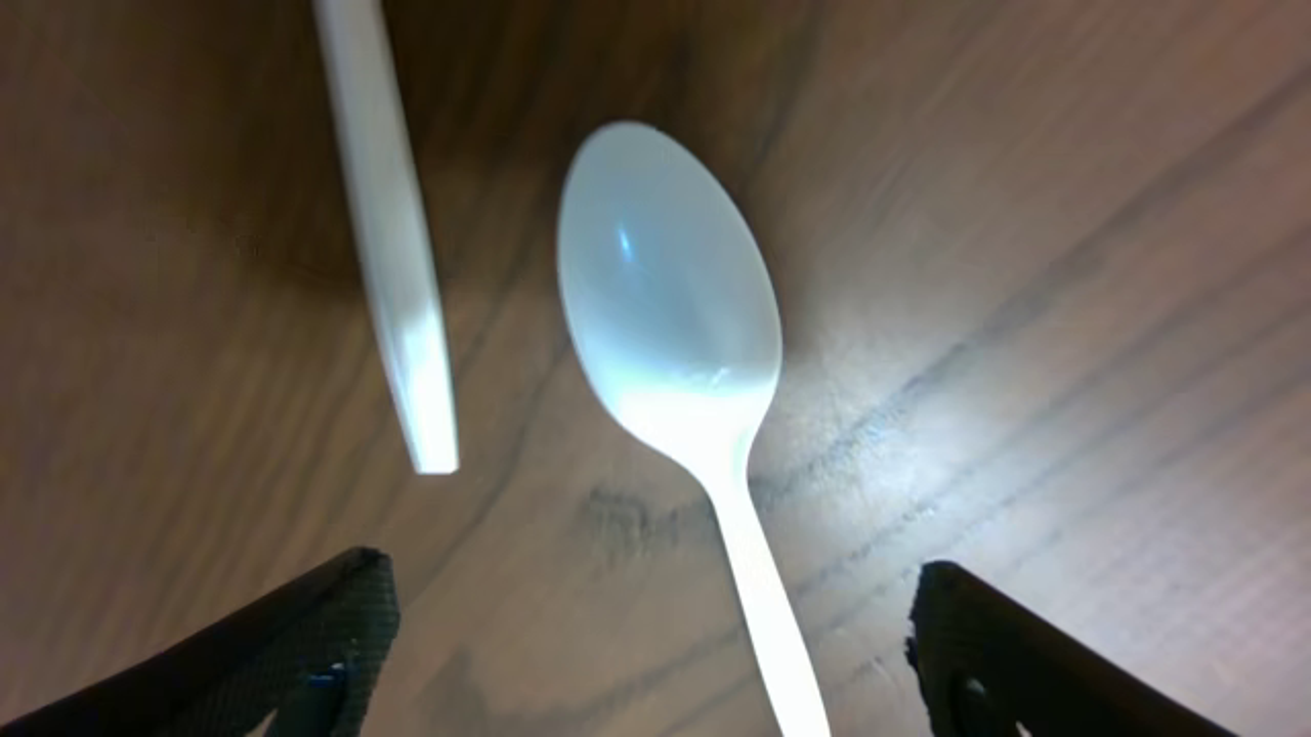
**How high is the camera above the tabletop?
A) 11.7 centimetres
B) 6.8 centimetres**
A) 11.7 centimetres

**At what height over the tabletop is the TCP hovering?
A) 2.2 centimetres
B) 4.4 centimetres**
B) 4.4 centimetres

